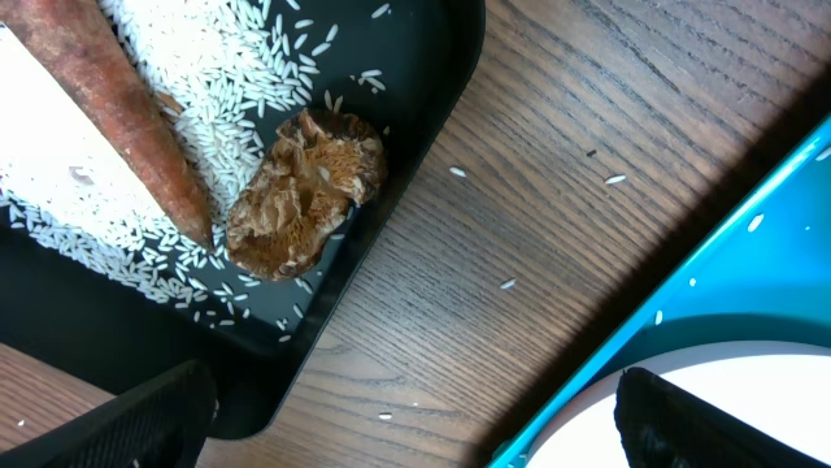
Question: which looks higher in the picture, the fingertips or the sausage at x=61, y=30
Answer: the sausage at x=61, y=30

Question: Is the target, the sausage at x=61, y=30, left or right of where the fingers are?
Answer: left

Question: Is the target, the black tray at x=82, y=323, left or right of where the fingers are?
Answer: left

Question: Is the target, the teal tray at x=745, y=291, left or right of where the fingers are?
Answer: right

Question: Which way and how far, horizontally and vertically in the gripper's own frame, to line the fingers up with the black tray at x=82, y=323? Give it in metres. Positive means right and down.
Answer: [-0.138, 0.036]

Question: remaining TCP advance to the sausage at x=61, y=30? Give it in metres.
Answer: 0.070

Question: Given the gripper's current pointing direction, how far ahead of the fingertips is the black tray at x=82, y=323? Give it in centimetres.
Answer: 6.8

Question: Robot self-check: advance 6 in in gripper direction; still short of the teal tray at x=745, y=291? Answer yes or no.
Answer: no

